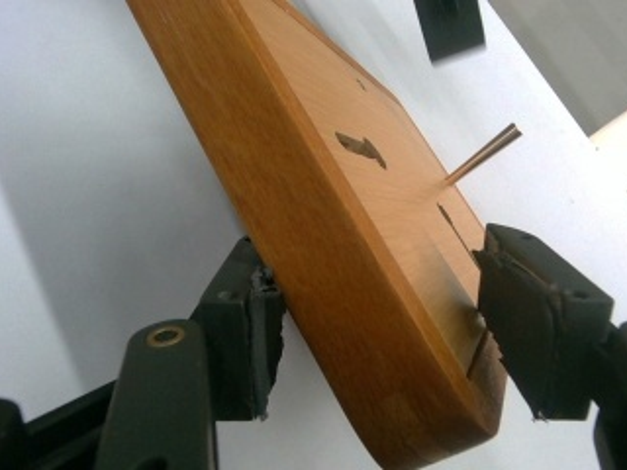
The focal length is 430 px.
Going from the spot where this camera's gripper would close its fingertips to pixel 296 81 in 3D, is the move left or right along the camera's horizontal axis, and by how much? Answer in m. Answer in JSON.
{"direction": "left", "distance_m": 0.021}

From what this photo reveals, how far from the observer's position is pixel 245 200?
0.261 ft

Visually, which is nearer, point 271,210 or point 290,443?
point 271,210

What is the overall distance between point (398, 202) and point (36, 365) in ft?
0.348

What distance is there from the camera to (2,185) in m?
0.138

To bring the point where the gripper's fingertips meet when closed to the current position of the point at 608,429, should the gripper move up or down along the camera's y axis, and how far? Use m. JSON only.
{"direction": "down", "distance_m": 0.023}

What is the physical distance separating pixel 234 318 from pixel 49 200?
0.105 metres

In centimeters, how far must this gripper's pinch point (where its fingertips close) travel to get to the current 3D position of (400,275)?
3.8

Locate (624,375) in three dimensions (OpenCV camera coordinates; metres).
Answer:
(0.045, 0.020, 0.057)

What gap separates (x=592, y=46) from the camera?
4.463 feet

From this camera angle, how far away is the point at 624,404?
58 millimetres

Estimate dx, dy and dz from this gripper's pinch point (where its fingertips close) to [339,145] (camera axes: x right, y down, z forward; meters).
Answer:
(-0.013, -0.024, -0.026)

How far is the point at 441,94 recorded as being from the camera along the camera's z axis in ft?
0.989

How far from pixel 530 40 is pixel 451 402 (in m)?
1.800

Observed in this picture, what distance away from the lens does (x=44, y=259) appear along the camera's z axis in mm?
134

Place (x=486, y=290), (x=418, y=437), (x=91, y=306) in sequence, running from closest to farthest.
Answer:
1. (x=418, y=437)
2. (x=486, y=290)
3. (x=91, y=306)

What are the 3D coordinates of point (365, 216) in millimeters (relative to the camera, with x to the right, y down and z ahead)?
(9, -3, 74)

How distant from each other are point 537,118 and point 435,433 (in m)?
0.384

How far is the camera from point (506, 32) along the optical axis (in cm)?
44.0

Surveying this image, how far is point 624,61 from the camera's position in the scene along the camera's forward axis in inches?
51.40

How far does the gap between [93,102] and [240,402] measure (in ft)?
0.458

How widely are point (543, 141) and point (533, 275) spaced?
334mm

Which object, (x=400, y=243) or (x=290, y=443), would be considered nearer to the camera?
(x=400, y=243)

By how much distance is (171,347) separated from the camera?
0.066m

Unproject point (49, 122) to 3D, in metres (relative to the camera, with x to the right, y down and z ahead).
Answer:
(-0.091, -0.039, 0.154)

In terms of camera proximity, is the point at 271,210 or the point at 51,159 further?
the point at 51,159

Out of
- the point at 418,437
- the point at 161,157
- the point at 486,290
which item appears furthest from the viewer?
the point at 161,157
